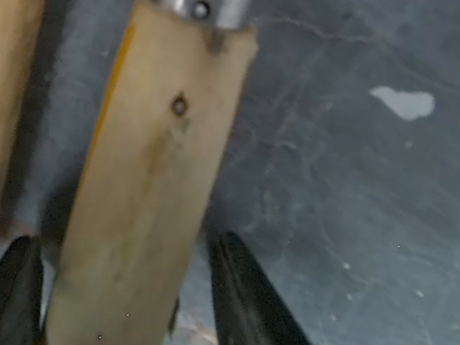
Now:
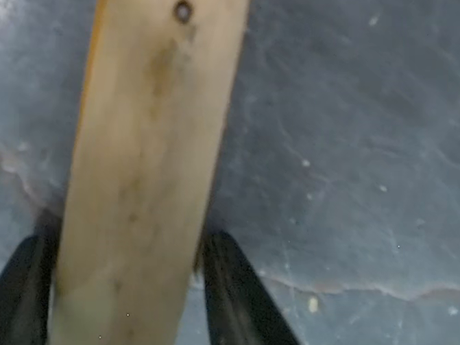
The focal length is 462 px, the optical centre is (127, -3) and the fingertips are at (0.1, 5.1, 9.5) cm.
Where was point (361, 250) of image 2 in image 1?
out of view
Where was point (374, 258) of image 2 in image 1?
out of view
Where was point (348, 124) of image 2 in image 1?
[386, 233]
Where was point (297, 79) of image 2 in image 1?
[338, 191]
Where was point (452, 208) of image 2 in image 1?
out of view
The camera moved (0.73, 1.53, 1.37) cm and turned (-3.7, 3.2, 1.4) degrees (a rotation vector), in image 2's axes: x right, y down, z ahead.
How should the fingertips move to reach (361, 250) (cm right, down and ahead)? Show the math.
In image 1: out of view, so can't triangulate
Estimated depth ≈ 9.4 cm
Right of the camera ≈ 4.8 cm
Down from the camera ≈ 4.8 cm
From the fingertips = (right, down, depth) − fingertips = (4.8, 4.8, 9.4) − (0.1, 5.1, 9.5) = (4.7, -0.3, -0.1) cm
Between the fingers? maybe
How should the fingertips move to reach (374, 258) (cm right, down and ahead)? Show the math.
In image 1: out of view, so can't triangulate
Estimated depth ≈ 9.5 cm
Right of the camera ≈ 5.1 cm
Down from the camera ≈ 5.0 cm
From the fingertips = (right, down, depth) − fingertips = (5.1, 5.0, 9.5) − (0.1, 5.1, 9.5) = (5.0, -0.1, 0.0) cm
Between the fingers? no
